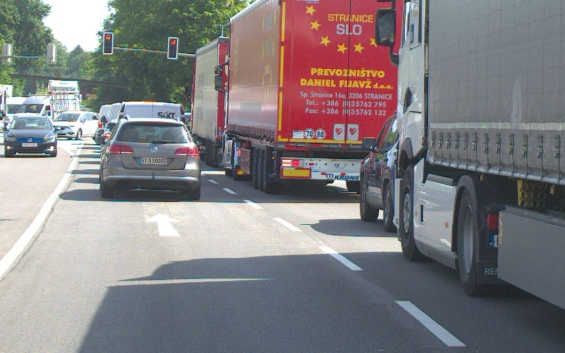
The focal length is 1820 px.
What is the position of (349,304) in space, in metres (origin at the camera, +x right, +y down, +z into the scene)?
(0.55, 1.05, 15.11)

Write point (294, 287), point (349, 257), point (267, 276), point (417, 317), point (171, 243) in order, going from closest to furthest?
1. point (417, 317)
2. point (294, 287)
3. point (267, 276)
4. point (349, 257)
5. point (171, 243)

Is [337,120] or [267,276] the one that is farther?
[337,120]

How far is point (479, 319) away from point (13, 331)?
3629mm

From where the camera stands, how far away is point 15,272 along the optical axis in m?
17.6

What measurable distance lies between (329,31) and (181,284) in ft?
57.1

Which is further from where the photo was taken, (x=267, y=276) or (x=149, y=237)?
(x=149, y=237)

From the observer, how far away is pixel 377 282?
17084 mm

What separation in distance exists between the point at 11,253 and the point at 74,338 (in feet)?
23.9

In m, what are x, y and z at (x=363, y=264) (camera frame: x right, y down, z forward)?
(0.84, 0.91, 18.90)

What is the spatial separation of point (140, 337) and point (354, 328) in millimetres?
1688

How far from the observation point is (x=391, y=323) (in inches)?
540

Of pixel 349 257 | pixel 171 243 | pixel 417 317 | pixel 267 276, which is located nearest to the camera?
pixel 417 317

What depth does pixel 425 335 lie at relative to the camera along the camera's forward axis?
13059 mm

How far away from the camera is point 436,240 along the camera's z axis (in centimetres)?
1829

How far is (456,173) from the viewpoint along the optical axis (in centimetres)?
1895

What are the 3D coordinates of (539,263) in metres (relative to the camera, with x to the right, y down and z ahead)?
(1.83, 0.62, 13.10)

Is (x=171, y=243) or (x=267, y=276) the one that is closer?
(x=267, y=276)

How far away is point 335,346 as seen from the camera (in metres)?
12.3

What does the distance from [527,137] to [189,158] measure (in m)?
19.1

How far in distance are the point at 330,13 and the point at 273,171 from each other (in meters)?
5.51

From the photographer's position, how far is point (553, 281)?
12509 millimetres

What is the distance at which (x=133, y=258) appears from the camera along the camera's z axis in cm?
1927
